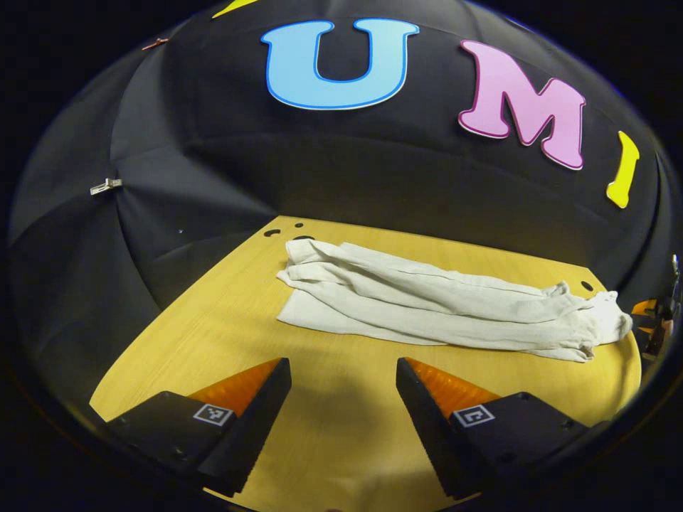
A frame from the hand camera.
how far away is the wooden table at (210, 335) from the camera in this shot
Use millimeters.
273 millimeters.

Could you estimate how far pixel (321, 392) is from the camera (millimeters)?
It's about 217 millimeters away.

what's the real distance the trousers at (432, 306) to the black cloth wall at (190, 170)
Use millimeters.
Around 712 millimeters, point to point.

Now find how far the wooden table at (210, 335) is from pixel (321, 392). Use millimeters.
~181 millimeters

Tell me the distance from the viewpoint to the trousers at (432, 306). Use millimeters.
Depth: 339 millimeters.

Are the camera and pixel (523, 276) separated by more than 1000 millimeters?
no

